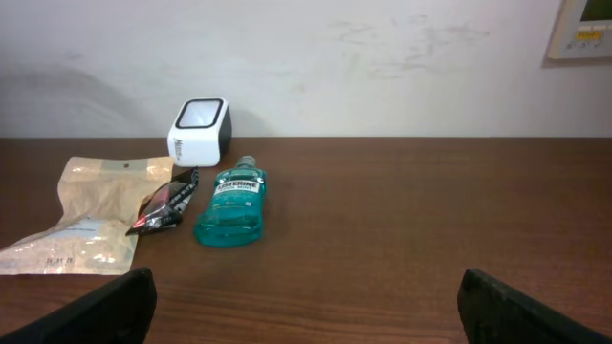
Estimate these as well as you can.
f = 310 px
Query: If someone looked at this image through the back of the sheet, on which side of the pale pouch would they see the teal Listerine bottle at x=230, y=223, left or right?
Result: Left.
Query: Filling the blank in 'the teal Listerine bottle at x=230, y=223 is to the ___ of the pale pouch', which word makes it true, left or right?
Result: Right.
